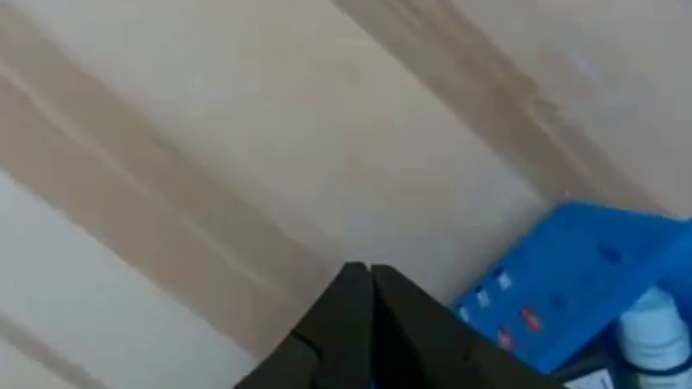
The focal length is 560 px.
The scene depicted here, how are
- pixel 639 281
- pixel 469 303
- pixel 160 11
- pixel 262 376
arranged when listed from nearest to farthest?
pixel 262 376, pixel 639 281, pixel 160 11, pixel 469 303

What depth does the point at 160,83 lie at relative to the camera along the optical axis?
0.140m

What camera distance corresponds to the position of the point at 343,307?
0.276ft

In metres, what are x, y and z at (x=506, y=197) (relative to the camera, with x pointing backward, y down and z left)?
(-0.156, 0.001, -0.044)

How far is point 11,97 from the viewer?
138 millimetres

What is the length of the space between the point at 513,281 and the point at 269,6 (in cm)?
9.2

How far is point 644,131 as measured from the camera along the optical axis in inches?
6.03

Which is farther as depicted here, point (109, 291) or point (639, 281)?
point (109, 291)

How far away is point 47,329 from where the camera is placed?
0.520 ft

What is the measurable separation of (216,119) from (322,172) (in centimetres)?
3.1

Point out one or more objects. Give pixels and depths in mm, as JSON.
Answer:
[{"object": "small white bottle", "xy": [658, 348], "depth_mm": 145}]

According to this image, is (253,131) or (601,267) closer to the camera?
(601,267)

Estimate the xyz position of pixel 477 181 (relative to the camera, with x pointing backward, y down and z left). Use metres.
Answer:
(-0.154, -0.004, -0.036)

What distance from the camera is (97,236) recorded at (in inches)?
5.94

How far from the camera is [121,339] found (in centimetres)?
16.1

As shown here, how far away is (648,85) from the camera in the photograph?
0.491 feet

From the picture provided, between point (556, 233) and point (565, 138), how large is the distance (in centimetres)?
2.6

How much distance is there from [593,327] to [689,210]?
0.074 metres
